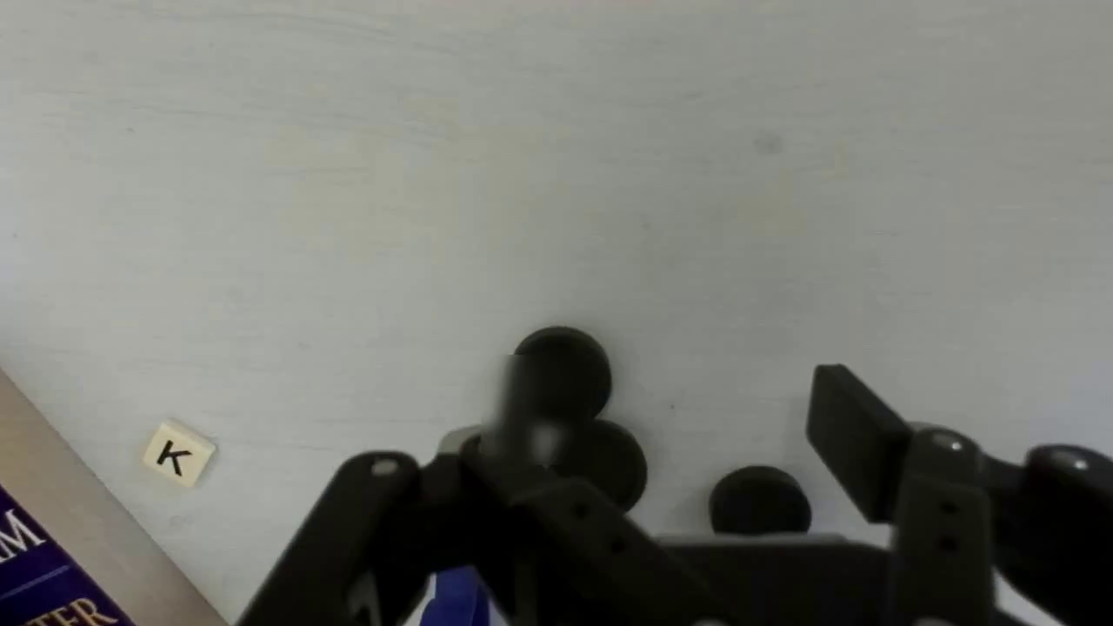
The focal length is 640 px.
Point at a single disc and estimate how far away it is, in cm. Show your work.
Position in the image: (762, 502)
Endpoints: (709, 500), (808, 500)
Size in pixels = 808 - 709 = 99 px
Real size ≈ 3.0 cm
Depth = focal length · real size / size in pixels = 640 · 3.0 / 99 = 19.4 cm
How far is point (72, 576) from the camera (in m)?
0.20
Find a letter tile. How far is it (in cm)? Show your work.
Position in the image: (179, 454)
Endpoints: (151, 437), (203, 468)
Size in pixels = √((203 - 151)² + (468 - 437)²) = 61 px
Real size ≈ 2.0 cm
Depth = focal length · real size / size in pixels = 640 · 2.0 / 61 = 21.0 cm
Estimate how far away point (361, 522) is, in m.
0.10
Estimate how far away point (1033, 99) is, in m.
0.16
